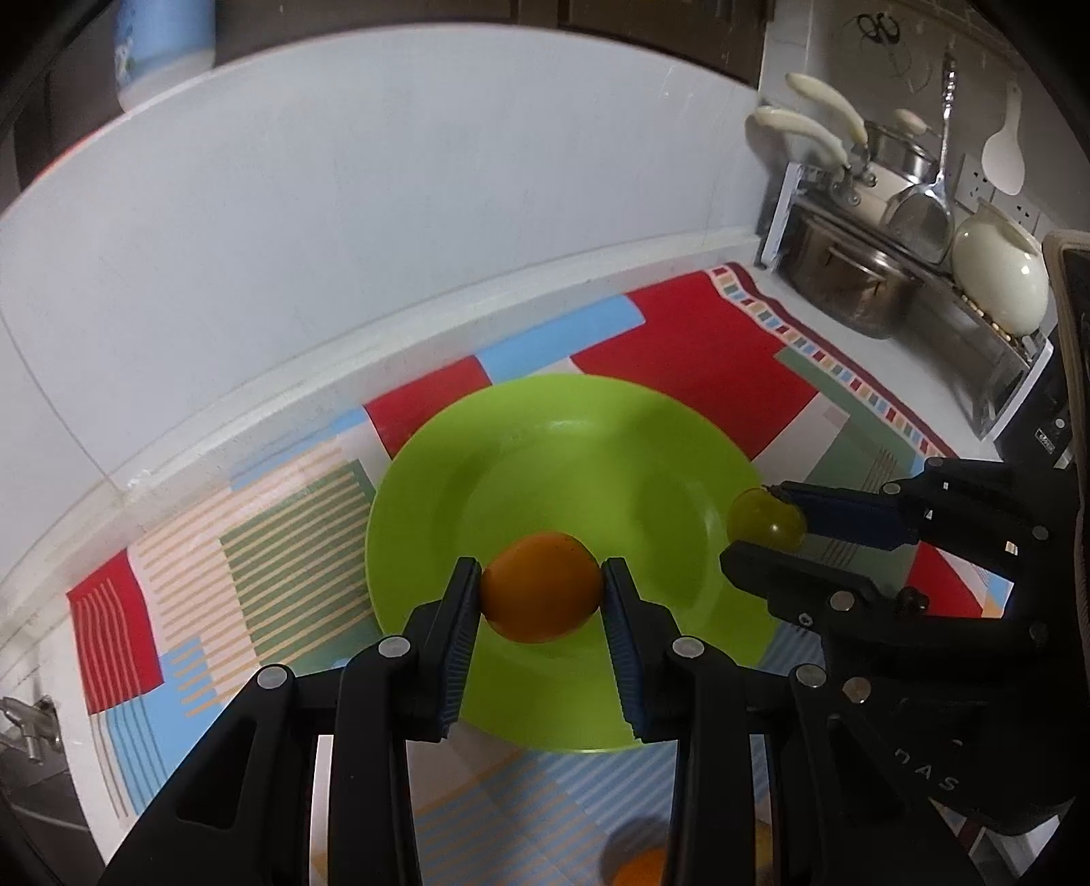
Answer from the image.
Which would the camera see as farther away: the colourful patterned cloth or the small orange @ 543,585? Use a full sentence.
Comparing the colourful patterned cloth with the small orange @ 543,585, the object at greater depth is the colourful patterned cloth.
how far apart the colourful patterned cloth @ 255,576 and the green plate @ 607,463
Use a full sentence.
The colourful patterned cloth @ 255,576 and the green plate @ 607,463 sit about 8.5 in from each other.
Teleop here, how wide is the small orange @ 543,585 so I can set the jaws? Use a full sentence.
From the image, the width of the small orange @ 543,585 is estimated at 1.3 in.
